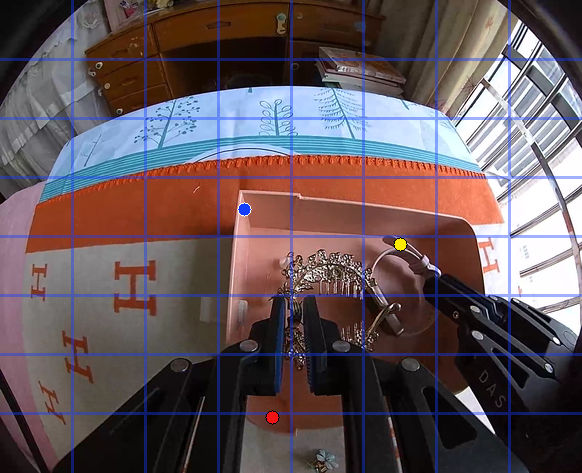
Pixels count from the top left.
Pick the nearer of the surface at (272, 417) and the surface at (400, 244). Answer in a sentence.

Looking at the surface at (272, 417) and the surface at (400, 244), the camera sits closer to the surface at (272, 417).

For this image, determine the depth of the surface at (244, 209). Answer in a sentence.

Looking through the camera, the surface at (244, 209) is about 5.3 in away.

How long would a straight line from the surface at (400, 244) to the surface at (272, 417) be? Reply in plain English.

Straight-line distance, the surface at (400, 244) to the surface at (272, 417): 5.7 in.

